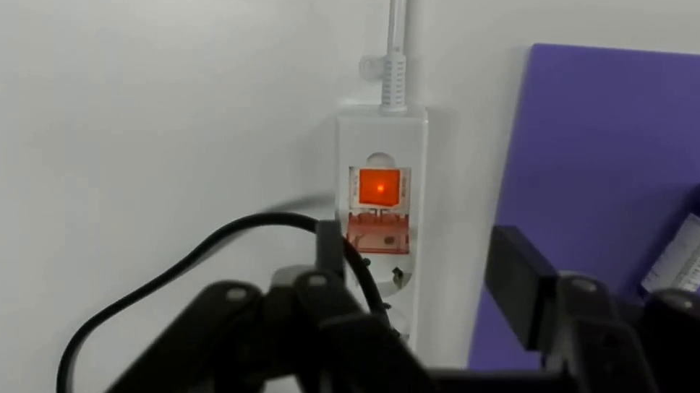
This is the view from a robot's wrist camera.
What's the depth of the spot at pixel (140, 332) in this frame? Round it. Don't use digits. Thirty-eight centimetres
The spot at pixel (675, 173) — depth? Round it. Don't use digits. Thirty-one centimetres
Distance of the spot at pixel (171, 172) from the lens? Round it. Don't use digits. Thirty-three centimetres
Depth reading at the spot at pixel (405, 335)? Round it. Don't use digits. Thirty-three centimetres
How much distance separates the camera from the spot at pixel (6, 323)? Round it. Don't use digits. Thirty-eight centimetres
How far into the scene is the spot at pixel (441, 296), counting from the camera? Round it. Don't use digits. Thirty-five centimetres
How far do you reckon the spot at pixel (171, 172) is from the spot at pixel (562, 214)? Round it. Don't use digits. Twenty-four centimetres
